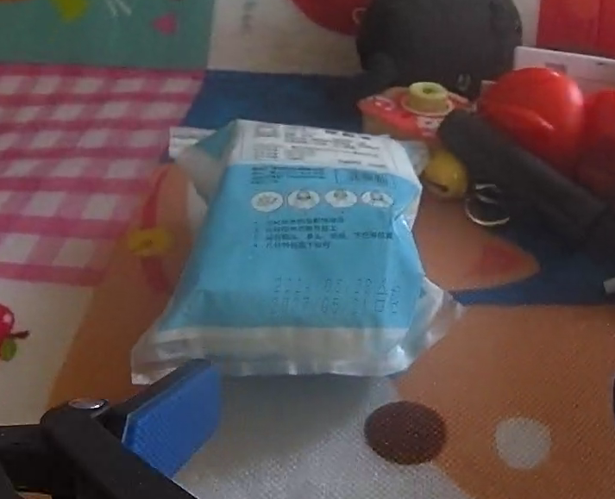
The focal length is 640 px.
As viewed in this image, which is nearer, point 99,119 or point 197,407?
point 197,407

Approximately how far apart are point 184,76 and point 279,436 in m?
0.261

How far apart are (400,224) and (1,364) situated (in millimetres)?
138

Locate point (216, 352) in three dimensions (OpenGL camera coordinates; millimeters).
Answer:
(-24, -26, -163)

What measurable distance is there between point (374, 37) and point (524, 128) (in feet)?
0.349

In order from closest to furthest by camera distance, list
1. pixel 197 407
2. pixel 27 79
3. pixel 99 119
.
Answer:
1. pixel 197 407
2. pixel 99 119
3. pixel 27 79

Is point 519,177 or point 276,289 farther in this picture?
point 519,177

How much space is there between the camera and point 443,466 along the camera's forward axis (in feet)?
0.540

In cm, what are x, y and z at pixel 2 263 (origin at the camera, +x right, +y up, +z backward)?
(-12.2, -0.7, -23.6)

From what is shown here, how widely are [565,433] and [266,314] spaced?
0.092 meters

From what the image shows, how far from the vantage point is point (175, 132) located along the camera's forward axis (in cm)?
31.9

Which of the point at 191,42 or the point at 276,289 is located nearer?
the point at 276,289

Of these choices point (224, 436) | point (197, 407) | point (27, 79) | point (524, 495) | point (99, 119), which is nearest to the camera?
point (197, 407)

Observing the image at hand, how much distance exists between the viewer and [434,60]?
30.5 cm

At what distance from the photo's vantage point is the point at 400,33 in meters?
0.307

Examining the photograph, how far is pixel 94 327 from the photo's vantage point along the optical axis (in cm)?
21.0

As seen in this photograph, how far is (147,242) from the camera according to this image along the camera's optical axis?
0.810 feet

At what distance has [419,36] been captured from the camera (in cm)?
30.4

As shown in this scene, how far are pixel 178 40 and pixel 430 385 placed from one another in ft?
0.911

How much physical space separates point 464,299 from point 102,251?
5.42 inches

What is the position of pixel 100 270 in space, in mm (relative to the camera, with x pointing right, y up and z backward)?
(-78, -8, -234)

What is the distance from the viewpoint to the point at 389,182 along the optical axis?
194 millimetres

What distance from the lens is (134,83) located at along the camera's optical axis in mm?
367
